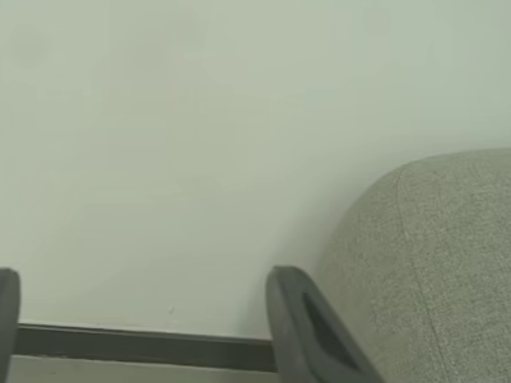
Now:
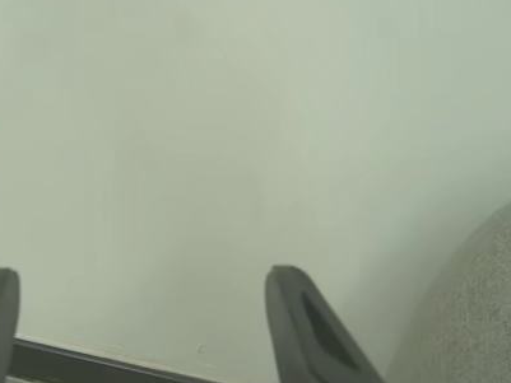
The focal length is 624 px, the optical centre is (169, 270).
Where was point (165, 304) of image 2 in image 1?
[142, 280]
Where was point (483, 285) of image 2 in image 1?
[350, 241]
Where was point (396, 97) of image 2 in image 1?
[289, 126]
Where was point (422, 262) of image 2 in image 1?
[318, 229]
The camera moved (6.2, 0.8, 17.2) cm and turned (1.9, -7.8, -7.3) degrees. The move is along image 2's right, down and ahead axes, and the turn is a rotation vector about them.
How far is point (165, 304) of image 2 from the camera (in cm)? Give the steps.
In image 1: (142, 280)
Lens distortion: small
Corrected for the turn = (142, 280) rotated by (-1.9, 7.8, 7.3) degrees = (225, 303)
Parallax in x = 225 - 165 = 60 px
Pixels from centre = 225 - 169 = 56 px
Depth = (focal length * move right - pixels from centre * move ahead) / parallax = (624 * 6.2 - 56 * 17.2) / 60 = (3868.8 - 963.2) / 60 = 2905.6 / 60 = 48.4 cm
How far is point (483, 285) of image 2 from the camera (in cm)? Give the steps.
In image 1: (350, 241)
Lens distortion: small
Corrected for the turn = (350, 241) rotated by (-1.9, 7.8, 7.3) degrees = (447, 291)
Parallax in x = 447 - 483 = -36 px
Pixels from centre = 447 - 169 = 278 px
Depth = (focal length * move right - pixels from centre * move ahead) / parallax = (624 * 6.2 - 278 * 17.2) / (-36) = (3868.8 - 4781.6) / (-36) = -912.8 / (-36) = 25.4 cm
